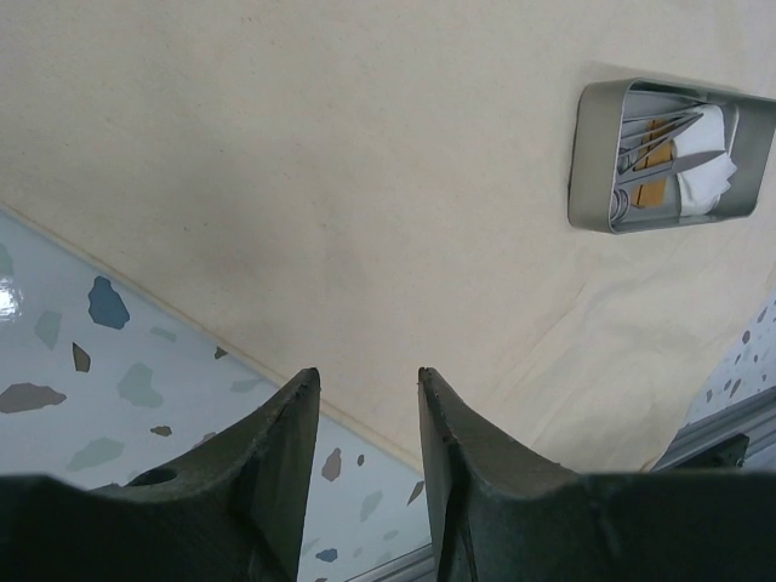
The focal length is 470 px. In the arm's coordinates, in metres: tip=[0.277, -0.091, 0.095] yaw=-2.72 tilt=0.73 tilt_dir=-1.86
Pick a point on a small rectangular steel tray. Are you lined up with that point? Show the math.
Small rectangular steel tray: at (608, 102)
Spot straight below the gripper: (283, 299)
Gap right in the picture ≈ 0.189 m
Gap up in the picture ≈ 0.092 m
Picture right, in the arm's axes = (cos(yaw), sin(yaw)) = (cos(-2.72), sin(-2.72)) = (-0.912, -0.409)
Picture up, in the arm's axes = (-sin(yaw), cos(yaw)) = (0.409, -0.912)
Move = gap right × picture right + gap up × picture up = 0.189 × (-0.912, -0.409) + 0.092 × (0.409, -0.912) = (-0.135, -0.161) m
Target = tip + move = (0.277, -0.091) + (-0.135, -0.161) = (0.142, -0.252) m
Distance to move = √((-0.135)² + (-0.161)²) = 0.210 m
Lined up (within 0.02 m)? 0.210 ≥ 0.02, so no
